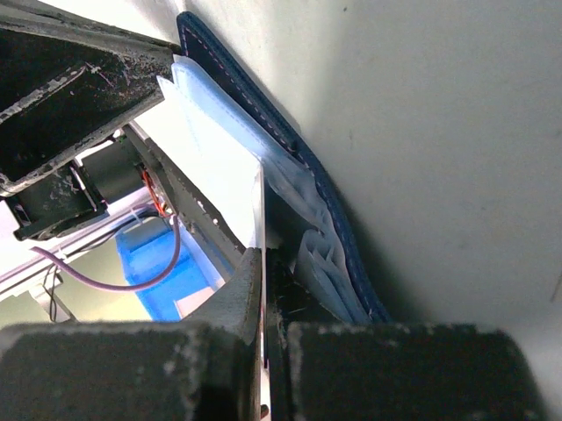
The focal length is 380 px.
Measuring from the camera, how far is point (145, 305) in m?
0.644

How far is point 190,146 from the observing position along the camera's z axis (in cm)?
20.7

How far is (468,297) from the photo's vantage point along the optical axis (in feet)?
0.229

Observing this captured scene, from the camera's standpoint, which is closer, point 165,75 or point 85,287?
point 165,75

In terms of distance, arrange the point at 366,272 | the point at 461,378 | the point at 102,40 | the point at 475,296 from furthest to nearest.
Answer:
the point at 102,40, the point at 366,272, the point at 475,296, the point at 461,378

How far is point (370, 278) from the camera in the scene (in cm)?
10.2

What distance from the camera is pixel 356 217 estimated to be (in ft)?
0.298

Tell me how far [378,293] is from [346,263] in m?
0.015

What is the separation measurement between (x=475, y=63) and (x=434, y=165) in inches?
0.71

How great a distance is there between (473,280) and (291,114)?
0.053 metres

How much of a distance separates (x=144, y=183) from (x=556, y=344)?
431 millimetres

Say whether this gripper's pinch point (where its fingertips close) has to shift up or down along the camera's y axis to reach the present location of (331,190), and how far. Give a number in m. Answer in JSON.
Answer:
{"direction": "up", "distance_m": 0.023}

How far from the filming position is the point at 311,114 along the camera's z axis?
84 mm

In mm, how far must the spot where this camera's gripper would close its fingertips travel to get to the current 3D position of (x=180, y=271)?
535

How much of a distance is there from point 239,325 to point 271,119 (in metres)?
0.052

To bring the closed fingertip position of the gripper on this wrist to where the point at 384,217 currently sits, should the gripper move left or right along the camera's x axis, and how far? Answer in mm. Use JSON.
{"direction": "right", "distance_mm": 28}

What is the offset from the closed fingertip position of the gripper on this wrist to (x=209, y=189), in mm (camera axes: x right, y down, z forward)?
(-37, -30, 77)

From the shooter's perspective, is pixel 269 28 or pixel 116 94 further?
pixel 116 94

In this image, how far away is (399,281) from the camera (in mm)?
88

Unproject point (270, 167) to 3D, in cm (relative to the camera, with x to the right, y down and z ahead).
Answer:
(-0.3, -1.2, 11.1)

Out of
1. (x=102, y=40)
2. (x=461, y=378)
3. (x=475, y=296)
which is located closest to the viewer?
(x=461, y=378)

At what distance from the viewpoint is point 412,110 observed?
58mm

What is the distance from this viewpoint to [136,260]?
2.324ft

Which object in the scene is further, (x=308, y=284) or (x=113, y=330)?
(x=308, y=284)

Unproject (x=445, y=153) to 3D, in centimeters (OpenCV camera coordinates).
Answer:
(2.4, -0.9, 5.7)

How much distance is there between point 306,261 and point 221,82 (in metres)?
0.060

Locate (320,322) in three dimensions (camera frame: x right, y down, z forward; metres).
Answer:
(0.008, 0.024, 0.081)
